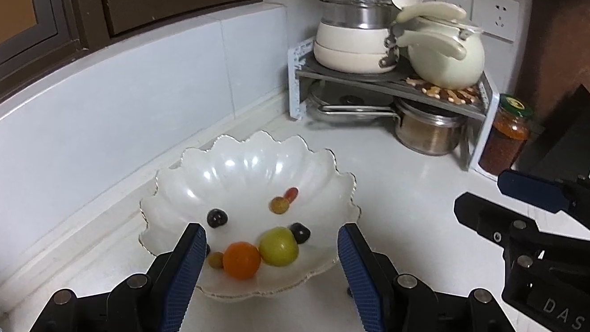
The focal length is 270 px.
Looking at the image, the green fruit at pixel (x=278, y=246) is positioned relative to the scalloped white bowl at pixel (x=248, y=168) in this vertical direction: down.
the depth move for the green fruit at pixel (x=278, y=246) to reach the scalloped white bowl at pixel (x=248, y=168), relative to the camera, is farther
